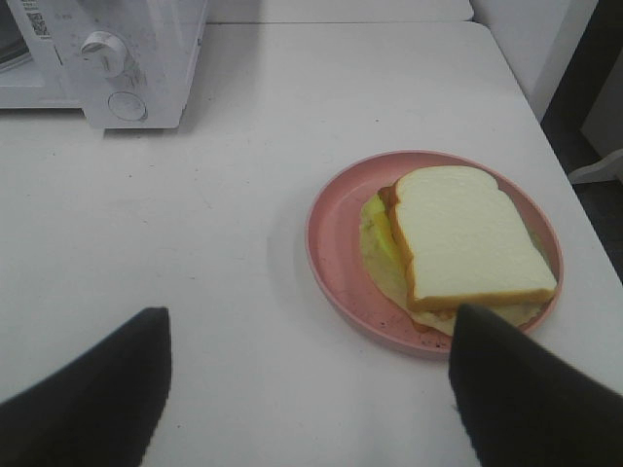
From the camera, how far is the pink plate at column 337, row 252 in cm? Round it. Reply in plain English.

Seen from the camera, the pink plate at column 337, row 252 lies at a depth of 42 centimeters.

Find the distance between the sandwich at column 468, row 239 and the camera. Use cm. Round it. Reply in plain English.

The sandwich at column 468, row 239 has a depth from the camera of 38 centimeters.

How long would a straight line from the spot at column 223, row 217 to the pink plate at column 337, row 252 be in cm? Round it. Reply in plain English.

The segment joining the spot at column 223, row 217 and the pink plate at column 337, row 252 has a length of 12 centimeters.

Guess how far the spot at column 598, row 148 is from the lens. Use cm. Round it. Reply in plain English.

In this image, the depth of the spot at column 598, row 148 is roughly 147 centimeters.

